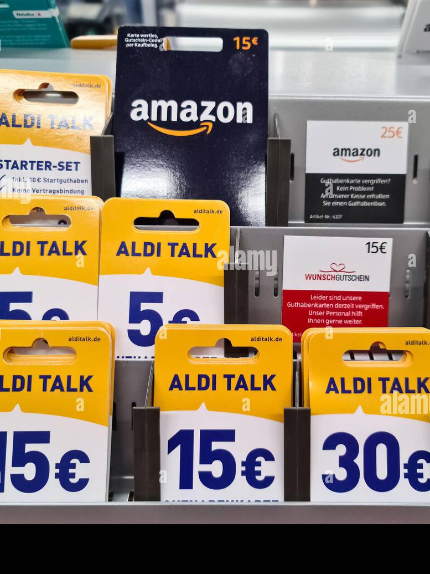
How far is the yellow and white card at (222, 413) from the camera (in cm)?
48.3
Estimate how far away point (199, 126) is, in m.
0.548
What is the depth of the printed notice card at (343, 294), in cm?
52.8
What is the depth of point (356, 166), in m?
0.561
